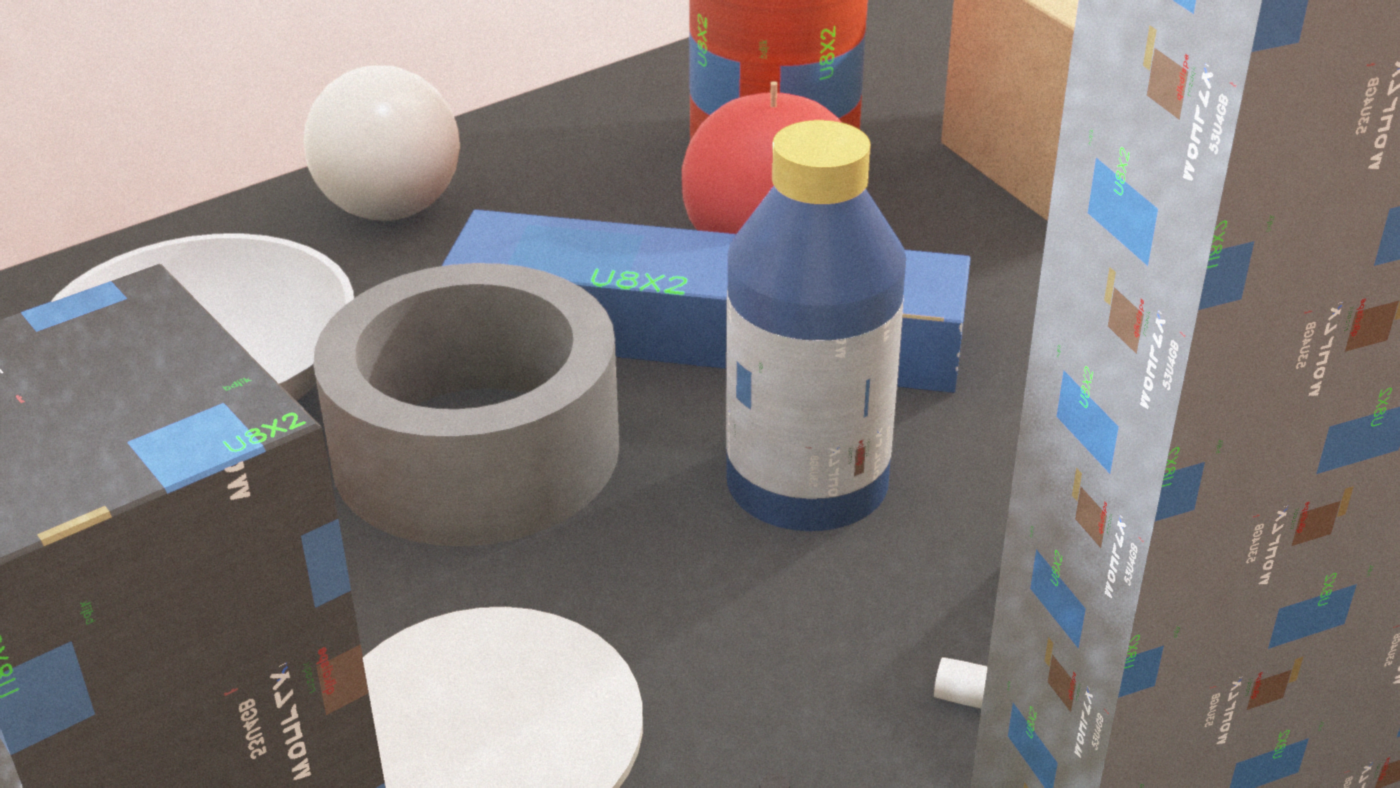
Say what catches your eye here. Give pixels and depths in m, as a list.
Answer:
- ball (381, 143): 0.706 m

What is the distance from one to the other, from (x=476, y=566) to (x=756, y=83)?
27.3cm

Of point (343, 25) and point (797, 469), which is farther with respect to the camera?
point (343, 25)

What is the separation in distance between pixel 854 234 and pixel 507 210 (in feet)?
0.880

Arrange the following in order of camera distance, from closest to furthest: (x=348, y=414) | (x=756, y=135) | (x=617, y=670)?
(x=617, y=670)
(x=348, y=414)
(x=756, y=135)

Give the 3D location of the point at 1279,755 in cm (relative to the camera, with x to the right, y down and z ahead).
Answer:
(14.7, 9.2, 42.8)

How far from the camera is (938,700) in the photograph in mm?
521

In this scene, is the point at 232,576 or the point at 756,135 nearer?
the point at 232,576

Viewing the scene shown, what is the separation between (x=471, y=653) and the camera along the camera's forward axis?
20.97 inches

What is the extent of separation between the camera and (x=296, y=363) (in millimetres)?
656

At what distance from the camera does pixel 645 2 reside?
3.908 ft

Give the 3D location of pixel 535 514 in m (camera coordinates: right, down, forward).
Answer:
(-0.056, 0.041, 0.579)

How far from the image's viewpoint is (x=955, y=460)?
61.4 cm

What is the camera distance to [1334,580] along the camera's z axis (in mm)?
392

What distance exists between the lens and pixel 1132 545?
1.196ft

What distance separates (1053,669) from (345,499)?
28.1cm

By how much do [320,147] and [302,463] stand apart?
427 millimetres

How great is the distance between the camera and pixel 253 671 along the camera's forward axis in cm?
32.9
